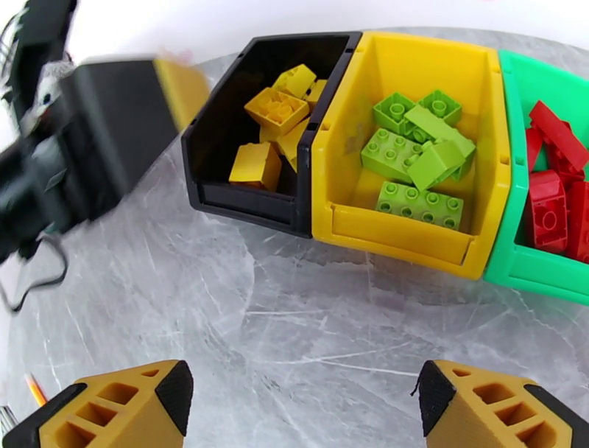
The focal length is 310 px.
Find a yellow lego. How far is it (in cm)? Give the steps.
Location: (256, 165)
Opposite edges: (235, 160), (281, 168)
Apparent size = sqrt((281 - 235)^2 + (168 - 160)^2) = 47 px
Physical size: about 4.1 cm
Distance from the camera = focal length * physical size / apparent size = 310 * 4.1 / 47 = 27.0 cm
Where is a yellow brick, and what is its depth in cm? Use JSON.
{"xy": [277, 110], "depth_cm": 25.8}
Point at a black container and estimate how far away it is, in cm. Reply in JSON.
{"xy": [213, 137], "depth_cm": 26.1}
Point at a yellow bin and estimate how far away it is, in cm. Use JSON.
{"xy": [389, 63], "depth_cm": 24.1}
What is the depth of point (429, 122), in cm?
22.2
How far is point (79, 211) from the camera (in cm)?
10.5
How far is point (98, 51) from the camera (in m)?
0.403
